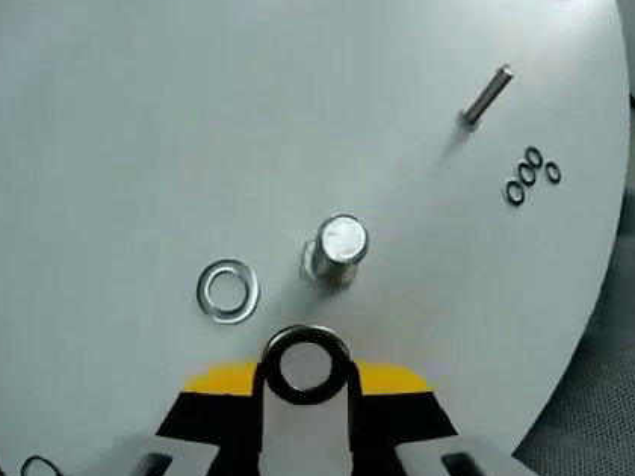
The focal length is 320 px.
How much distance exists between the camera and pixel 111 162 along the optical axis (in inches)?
7.31

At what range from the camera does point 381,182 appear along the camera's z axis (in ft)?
0.632

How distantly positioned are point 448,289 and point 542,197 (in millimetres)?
112

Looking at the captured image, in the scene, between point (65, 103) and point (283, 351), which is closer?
point (283, 351)

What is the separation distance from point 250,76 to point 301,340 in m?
0.180

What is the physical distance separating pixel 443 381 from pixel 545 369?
0.288ft

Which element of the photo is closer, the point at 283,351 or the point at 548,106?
the point at 283,351

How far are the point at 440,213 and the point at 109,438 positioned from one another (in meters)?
0.264

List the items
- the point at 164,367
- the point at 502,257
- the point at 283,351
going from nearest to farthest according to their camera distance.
the point at 283,351 → the point at 164,367 → the point at 502,257

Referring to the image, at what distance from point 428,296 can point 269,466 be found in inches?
5.47

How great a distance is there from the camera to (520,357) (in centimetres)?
17.4

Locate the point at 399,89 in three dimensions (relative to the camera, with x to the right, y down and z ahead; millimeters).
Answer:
(61, -106, 208)

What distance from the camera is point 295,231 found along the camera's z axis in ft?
0.601

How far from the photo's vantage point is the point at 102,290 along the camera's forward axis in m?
0.168

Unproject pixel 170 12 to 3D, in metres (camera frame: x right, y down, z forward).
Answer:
(-0.134, -0.208, 0.219)

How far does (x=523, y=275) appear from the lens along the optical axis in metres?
0.186

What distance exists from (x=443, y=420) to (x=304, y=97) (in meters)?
0.200

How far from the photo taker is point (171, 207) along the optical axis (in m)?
0.182

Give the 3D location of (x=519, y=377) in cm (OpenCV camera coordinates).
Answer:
(13.8, 9.6, 17.1)

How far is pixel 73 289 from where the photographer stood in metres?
0.166

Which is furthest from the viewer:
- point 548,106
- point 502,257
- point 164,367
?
point 548,106

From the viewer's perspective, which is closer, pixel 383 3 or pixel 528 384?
pixel 528 384

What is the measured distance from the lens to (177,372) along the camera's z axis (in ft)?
0.531
